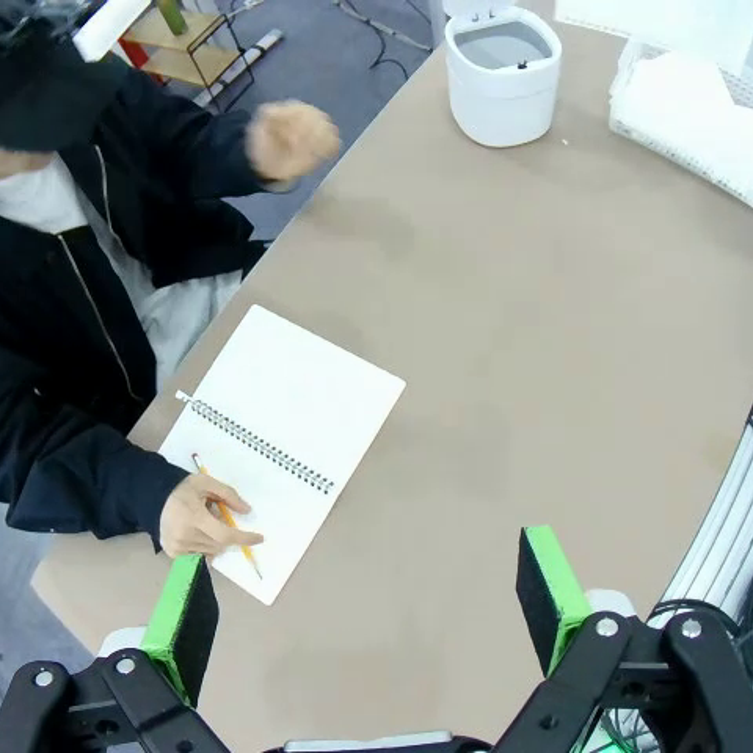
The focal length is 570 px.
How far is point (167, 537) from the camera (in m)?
0.516
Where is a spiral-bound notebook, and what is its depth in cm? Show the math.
Pixel: (287, 411)
Edge pixels: (179, 398), (339, 495)
Apparent size = √((339 - 179)² + (495 - 398)²) = 187 px
True size ≈ 21.0 cm
Depth = focal length · true size / apparent size = 570 · 21.0 / 187 = 64.0 cm
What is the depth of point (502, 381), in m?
0.618
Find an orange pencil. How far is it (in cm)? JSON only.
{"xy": [228, 518], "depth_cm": 56.9}
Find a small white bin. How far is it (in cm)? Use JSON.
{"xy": [750, 90], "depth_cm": 59.0}
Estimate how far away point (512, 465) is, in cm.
58.2
